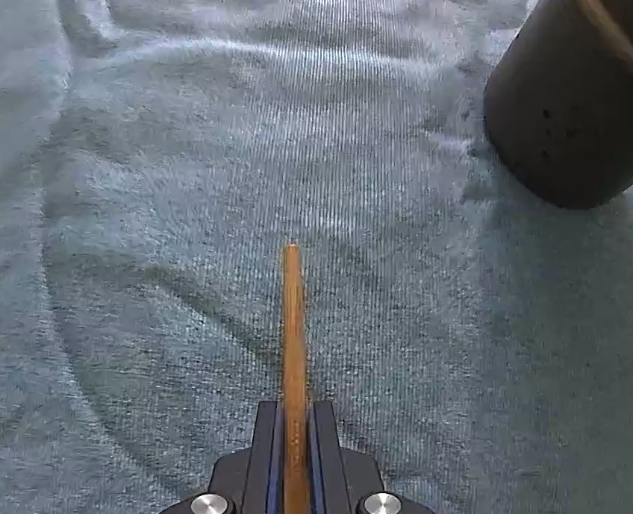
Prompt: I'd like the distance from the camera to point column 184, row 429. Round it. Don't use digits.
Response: Twelve centimetres.

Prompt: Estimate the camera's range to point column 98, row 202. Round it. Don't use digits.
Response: Fifteen centimetres.

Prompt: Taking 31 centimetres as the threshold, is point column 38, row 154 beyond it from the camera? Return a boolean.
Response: False

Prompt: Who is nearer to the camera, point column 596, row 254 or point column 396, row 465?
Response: Point column 396, row 465.

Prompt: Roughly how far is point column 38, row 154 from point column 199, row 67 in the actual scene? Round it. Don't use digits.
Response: Seven centimetres.

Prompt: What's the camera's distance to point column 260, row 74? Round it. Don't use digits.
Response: Seventeen centimetres.

